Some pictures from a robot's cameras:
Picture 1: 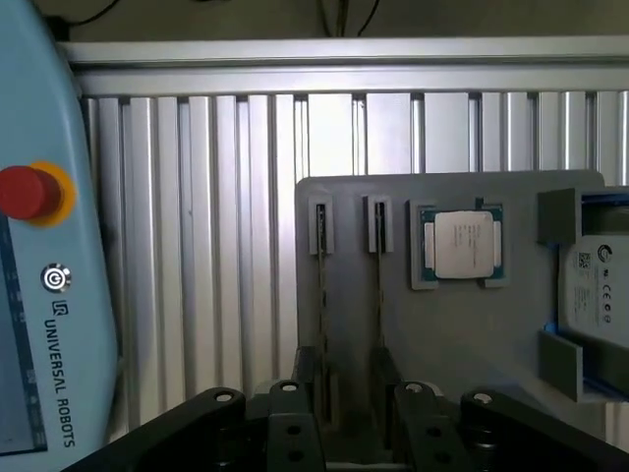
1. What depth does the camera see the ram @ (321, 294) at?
0.256 m
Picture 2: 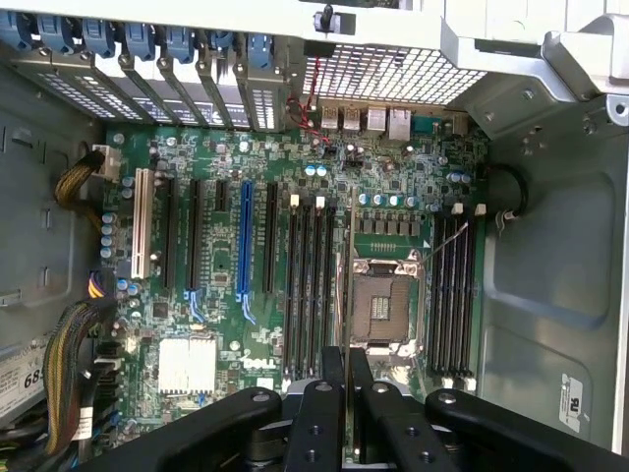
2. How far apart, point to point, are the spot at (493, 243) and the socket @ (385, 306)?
0.108 m
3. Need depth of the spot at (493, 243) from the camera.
0.330 m
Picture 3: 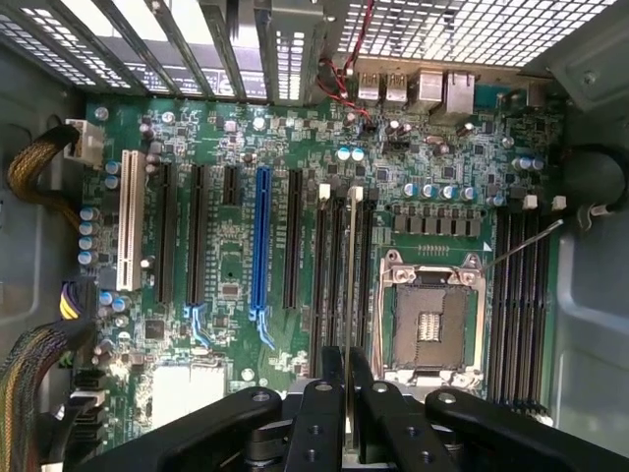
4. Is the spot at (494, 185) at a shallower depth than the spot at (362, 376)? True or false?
false
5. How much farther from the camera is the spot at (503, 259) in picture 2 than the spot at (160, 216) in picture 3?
0.072 m
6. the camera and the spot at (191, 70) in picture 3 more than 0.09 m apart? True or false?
true
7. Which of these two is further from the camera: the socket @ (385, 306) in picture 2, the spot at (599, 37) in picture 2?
the socket @ (385, 306) in picture 2
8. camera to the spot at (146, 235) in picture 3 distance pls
0.249 m
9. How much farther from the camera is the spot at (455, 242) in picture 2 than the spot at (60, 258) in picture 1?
0.109 m
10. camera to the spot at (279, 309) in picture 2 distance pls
0.325 m
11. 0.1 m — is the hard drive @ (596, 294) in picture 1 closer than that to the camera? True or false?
false
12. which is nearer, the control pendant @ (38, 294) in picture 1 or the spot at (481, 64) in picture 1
the control pendant @ (38, 294) in picture 1
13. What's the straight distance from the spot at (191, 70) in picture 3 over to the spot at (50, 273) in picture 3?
0.146 m
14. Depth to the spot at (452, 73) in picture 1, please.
0.264 m
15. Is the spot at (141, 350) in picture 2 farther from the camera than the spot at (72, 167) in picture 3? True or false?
true
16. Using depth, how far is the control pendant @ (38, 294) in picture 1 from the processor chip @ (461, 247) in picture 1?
0.259 m
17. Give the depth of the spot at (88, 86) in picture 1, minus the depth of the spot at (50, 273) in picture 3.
0.035 m
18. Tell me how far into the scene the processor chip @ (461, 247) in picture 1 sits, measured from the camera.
0.244 m
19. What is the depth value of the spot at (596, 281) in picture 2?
0.210 m
